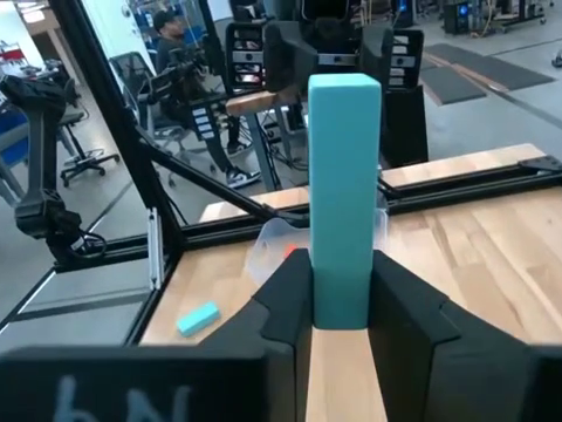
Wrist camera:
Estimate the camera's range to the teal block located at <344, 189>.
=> It's 8.6 centimeters away.
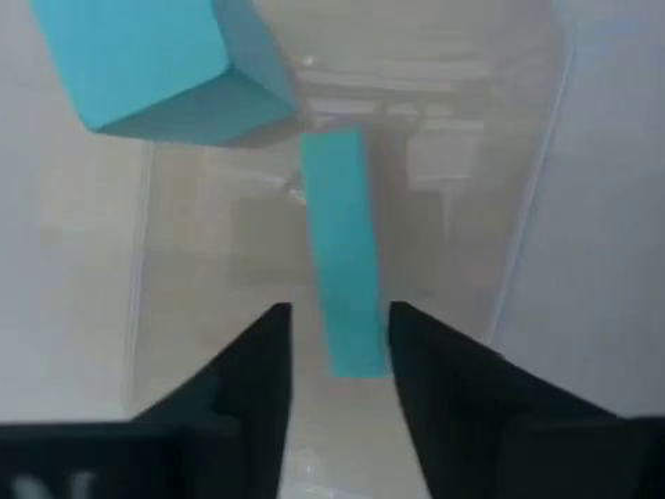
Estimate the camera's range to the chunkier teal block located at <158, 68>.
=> It's 6.8 centimeters away.
